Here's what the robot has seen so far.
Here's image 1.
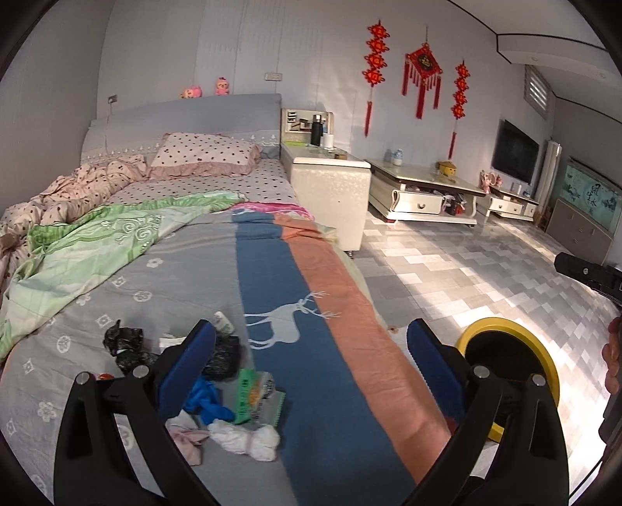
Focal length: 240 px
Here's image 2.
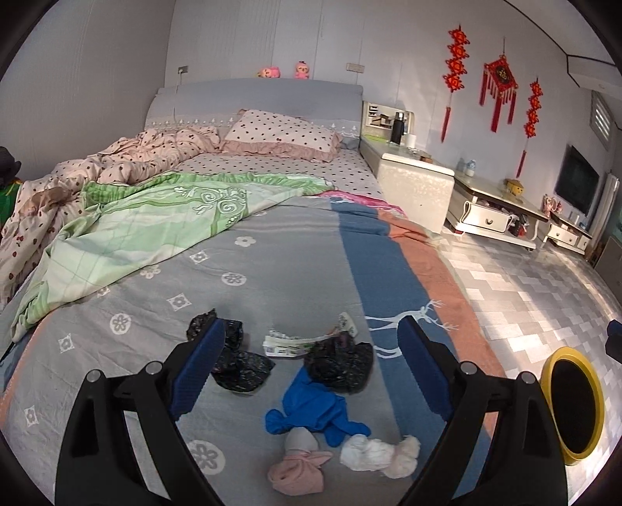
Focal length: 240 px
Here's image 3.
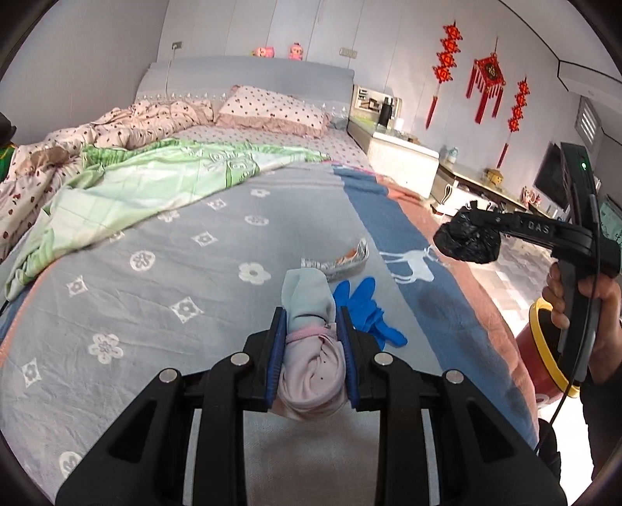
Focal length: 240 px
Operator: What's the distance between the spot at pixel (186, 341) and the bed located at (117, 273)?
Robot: Roughly 17.7 centimeters.
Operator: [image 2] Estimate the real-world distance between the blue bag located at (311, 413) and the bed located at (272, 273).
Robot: Estimated: 28.2 centimeters.
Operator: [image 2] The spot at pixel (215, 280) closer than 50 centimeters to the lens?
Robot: Yes.
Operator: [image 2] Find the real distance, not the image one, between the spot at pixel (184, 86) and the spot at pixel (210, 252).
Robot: approx 220.1 centimeters
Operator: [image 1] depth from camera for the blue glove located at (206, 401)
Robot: Maybe 23.6 centimeters.
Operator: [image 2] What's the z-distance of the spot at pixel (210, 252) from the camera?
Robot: Looks like 48.8 centimeters.
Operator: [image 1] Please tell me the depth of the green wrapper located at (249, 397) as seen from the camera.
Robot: That's 24.9 centimeters.
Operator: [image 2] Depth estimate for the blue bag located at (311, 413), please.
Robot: Approximately 21.0 centimeters.
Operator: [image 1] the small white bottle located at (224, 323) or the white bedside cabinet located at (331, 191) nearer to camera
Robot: The small white bottle is in front.
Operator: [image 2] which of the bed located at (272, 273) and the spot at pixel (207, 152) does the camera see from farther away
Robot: The spot at pixel (207, 152).
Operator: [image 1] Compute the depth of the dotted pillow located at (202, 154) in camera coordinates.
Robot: The depth is 140.3 centimeters.
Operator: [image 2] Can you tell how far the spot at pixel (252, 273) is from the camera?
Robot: 44.3 centimeters.
